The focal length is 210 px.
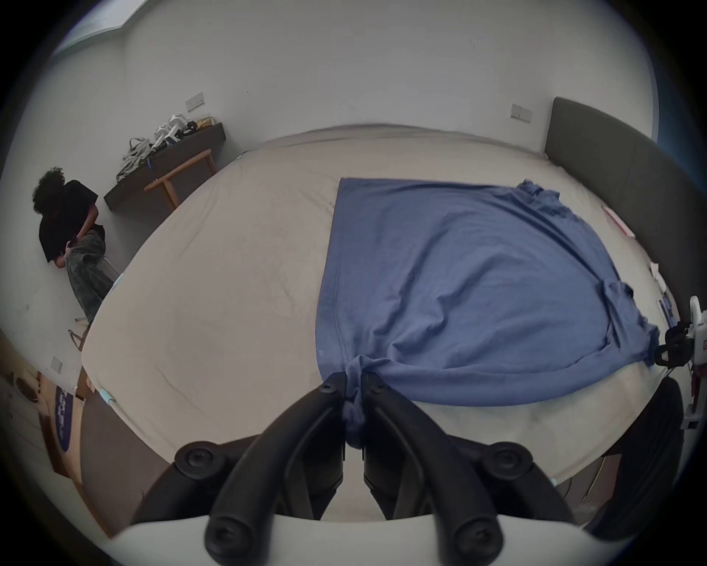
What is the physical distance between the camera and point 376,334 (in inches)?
8.48

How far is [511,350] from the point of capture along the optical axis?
0.586ft

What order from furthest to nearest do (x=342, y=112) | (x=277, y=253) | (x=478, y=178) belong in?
1. (x=342, y=112)
2. (x=478, y=178)
3. (x=277, y=253)

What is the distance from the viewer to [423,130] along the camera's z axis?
3.076ft

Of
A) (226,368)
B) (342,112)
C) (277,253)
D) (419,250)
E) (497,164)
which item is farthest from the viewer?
(342,112)

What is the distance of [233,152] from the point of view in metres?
1.171

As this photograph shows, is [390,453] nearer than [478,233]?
Yes

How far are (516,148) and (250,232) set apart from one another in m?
1.511

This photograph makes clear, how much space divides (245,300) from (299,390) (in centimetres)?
15.2

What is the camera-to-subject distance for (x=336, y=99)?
917mm

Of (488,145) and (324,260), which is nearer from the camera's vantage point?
(324,260)

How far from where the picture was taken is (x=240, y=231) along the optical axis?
15.18 inches

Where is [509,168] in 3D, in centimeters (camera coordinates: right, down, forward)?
(59.7, -44.3, 57.5)

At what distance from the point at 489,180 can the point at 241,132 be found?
1.499 m

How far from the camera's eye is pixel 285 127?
105.6 centimetres

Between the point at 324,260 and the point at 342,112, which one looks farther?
the point at 342,112

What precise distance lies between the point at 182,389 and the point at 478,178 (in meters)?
0.789

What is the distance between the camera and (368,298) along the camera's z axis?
25.1cm

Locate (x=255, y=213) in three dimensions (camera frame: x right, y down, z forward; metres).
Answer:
(-0.225, -0.162, 0.429)

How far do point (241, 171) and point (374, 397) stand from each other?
0.933m

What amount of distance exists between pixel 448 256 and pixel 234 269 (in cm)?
34.0

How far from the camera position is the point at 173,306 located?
0.273 meters

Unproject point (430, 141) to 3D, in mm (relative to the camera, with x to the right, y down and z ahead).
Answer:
(351, -654, 774)
